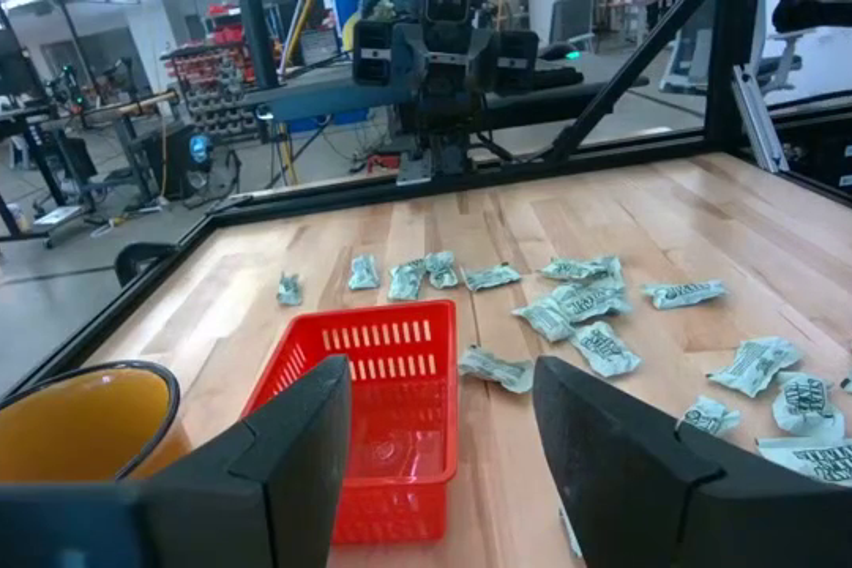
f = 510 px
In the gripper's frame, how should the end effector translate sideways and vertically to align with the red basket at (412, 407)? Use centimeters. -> Move the gripper 0.3 cm to the left and 9.5 cm down.
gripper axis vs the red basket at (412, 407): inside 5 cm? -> No
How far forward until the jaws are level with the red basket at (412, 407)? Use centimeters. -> That'd be 13.5 cm.
